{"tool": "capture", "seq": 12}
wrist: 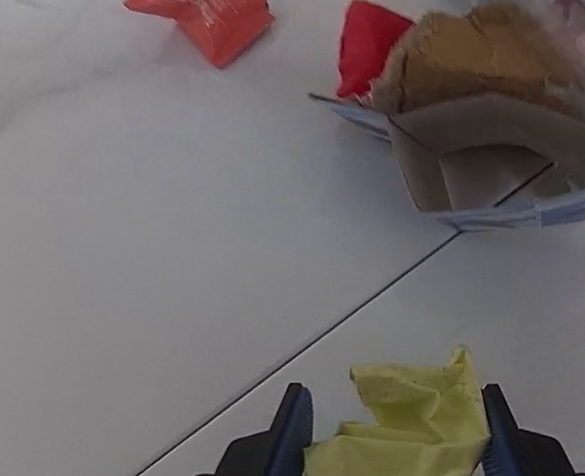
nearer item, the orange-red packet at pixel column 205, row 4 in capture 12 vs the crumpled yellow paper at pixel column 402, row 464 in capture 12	the crumpled yellow paper
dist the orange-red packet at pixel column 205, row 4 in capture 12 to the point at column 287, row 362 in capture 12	17 cm
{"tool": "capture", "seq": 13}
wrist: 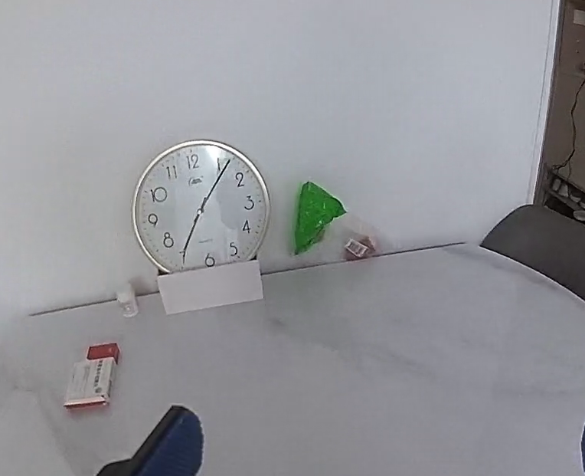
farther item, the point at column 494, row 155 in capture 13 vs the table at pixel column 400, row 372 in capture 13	the point at column 494, row 155 in capture 13
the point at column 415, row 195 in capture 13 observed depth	96 cm
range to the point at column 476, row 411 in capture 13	60 cm
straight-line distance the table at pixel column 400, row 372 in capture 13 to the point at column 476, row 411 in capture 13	13 cm
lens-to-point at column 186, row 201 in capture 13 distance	84 cm
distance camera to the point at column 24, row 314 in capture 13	90 cm
